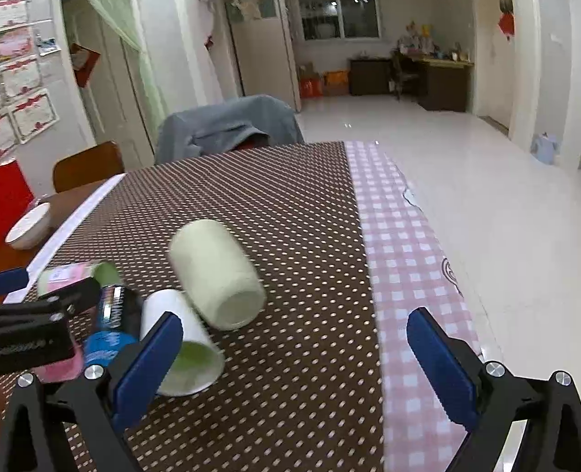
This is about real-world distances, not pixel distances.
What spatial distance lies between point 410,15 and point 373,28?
0.733m

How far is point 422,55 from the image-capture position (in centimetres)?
321.2

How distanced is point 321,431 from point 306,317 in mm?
115

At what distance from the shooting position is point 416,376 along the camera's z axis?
7.97 inches

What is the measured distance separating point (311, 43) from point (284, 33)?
50.91 inches

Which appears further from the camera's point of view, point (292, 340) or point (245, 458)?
point (292, 340)

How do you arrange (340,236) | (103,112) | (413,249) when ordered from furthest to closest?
(103,112) → (340,236) → (413,249)

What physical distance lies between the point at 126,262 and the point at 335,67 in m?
4.832

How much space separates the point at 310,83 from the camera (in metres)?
4.074

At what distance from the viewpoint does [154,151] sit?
2233 millimetres

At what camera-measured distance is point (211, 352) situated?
218 millimetres

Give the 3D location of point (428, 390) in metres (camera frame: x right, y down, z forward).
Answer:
(0.115, 0.130, 0.189)

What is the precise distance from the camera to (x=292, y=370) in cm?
22.8

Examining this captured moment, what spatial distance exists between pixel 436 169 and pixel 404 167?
25.8 cm

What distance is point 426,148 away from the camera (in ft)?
7.373

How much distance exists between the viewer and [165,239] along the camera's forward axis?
41.3 centimetres

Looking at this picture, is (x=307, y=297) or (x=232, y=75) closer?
(x=307, y=297)

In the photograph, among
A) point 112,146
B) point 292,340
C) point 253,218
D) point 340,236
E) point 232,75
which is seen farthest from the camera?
point 232,75

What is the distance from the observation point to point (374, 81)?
388.7cm

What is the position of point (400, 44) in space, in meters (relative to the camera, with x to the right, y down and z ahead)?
(1.826, -3.185, 3.647)

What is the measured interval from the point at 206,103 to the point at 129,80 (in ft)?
2.363

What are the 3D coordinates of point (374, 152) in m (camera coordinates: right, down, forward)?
(0.174, -0.172, 0.549)

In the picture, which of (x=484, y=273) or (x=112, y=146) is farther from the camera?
(x=484, y=273)
